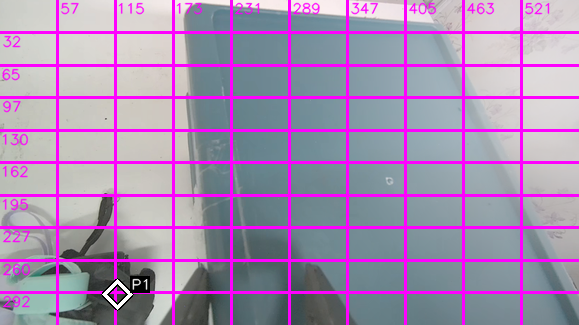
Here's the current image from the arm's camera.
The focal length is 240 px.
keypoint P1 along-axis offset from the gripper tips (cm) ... 7.2
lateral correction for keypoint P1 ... left
